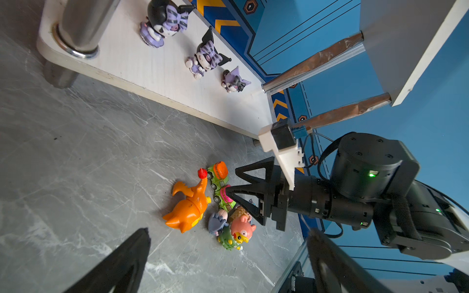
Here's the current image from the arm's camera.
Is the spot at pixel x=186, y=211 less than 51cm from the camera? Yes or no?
yes
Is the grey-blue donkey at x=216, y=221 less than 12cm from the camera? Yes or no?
no
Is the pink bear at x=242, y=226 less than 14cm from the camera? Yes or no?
no
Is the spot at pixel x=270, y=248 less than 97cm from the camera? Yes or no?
yes
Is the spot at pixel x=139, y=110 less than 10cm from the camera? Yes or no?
no
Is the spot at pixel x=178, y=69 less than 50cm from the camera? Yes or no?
yes
